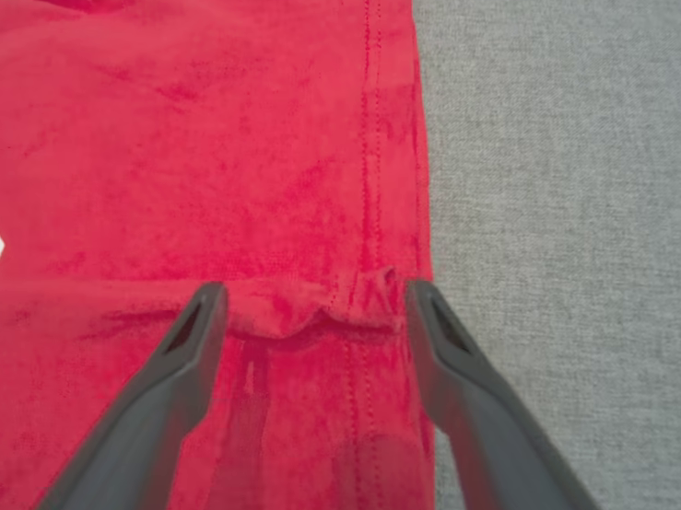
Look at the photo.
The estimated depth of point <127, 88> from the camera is 16.2 centimetres.
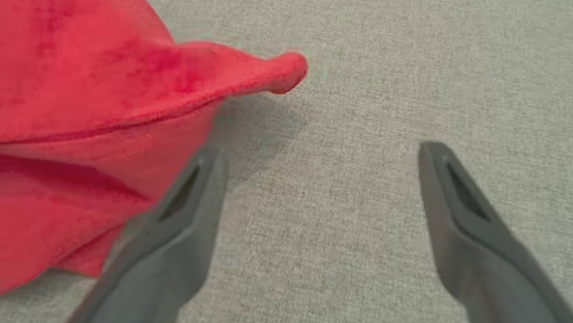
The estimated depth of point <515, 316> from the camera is 7.2 centimetres.
